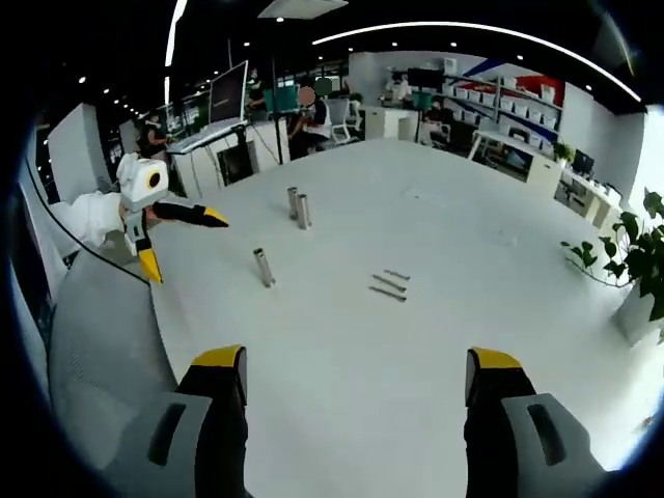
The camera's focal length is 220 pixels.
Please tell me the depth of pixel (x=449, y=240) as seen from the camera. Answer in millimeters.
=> 382 millimeters
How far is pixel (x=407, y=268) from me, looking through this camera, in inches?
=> 13 inches
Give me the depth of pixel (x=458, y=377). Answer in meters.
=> 0.20 meters
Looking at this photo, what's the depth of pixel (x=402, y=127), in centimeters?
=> 331 centimeters
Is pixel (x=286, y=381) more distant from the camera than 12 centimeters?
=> yes
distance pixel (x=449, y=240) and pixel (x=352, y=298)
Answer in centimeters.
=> 23 centimeters
